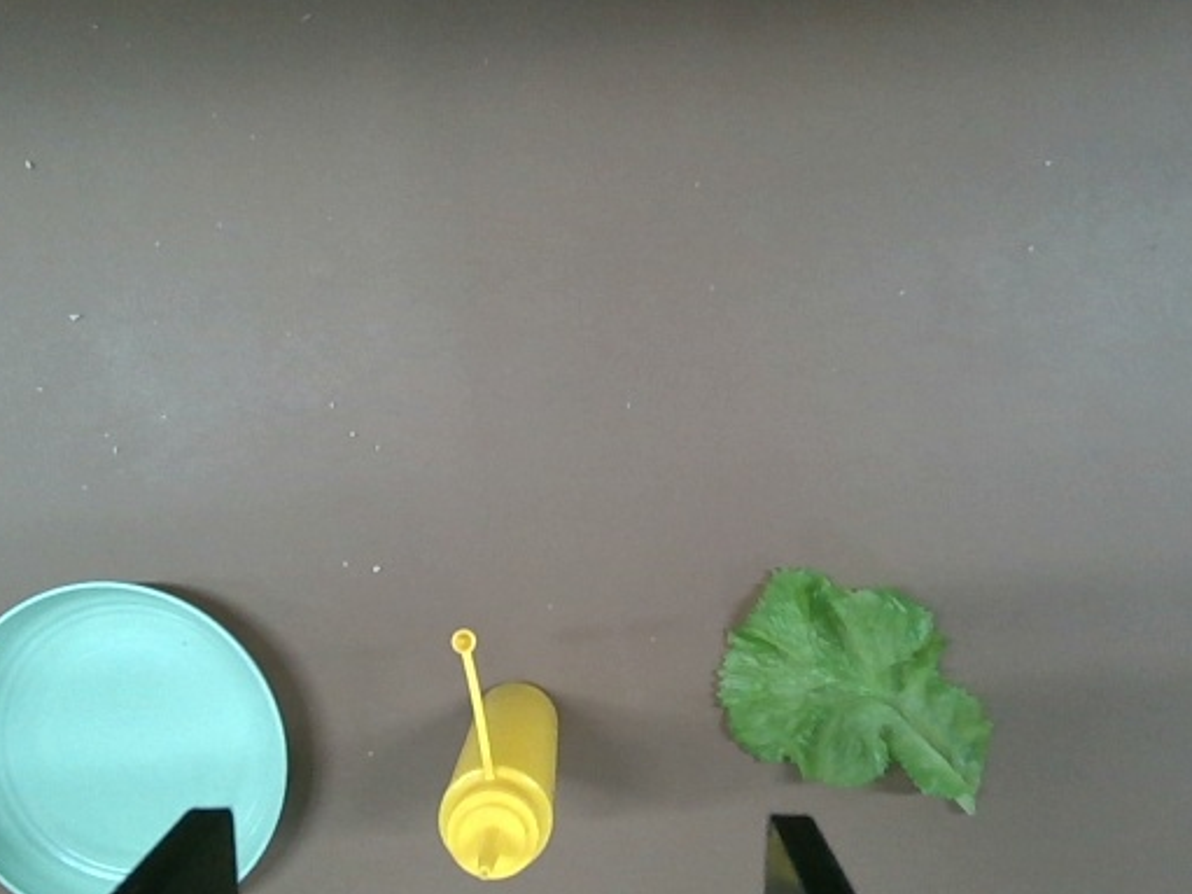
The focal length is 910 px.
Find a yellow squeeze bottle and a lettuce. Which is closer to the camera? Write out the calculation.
Yellow squeeze bottle: at (500, 794), depth: about 36.6 cm
Lettuce: at (836, 689), depth: about 49.4 cm
Comparison: 36.6 < 49.4
Closer: yellow squeeze bottle
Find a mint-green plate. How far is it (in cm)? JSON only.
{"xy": [106, 710], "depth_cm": 52.0}
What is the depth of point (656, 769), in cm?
51.4
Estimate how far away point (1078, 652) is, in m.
0.50
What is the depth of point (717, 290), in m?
0.49
